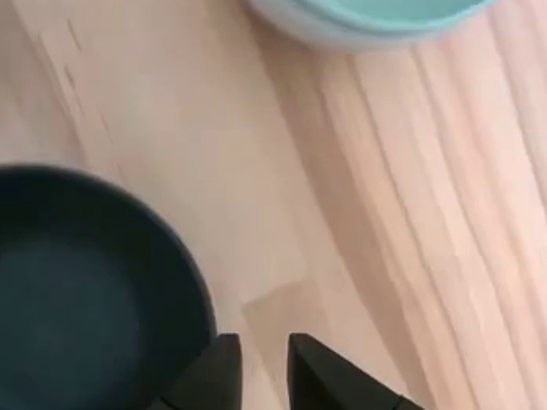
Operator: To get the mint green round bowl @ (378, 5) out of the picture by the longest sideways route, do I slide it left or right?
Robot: Left.
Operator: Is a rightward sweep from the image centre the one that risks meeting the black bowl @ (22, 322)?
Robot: No.
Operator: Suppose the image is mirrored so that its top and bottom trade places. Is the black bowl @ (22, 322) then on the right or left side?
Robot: Left.
